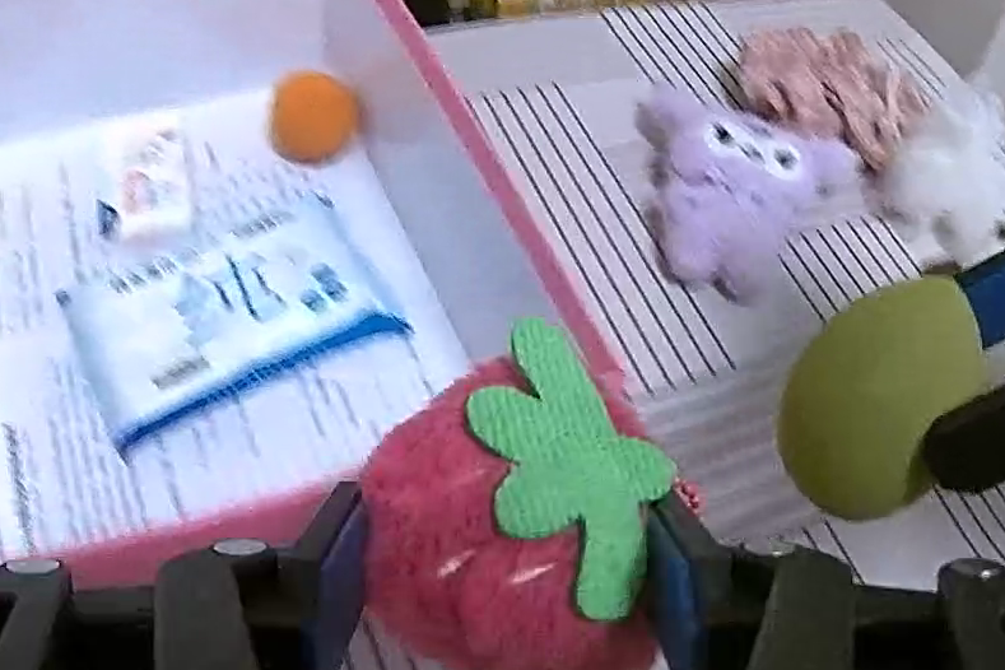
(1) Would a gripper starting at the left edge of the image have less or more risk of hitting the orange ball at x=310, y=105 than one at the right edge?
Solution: More.
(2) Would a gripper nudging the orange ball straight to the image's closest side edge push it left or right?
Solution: Left.
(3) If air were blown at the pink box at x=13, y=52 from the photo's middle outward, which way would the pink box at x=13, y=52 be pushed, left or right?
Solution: Left.
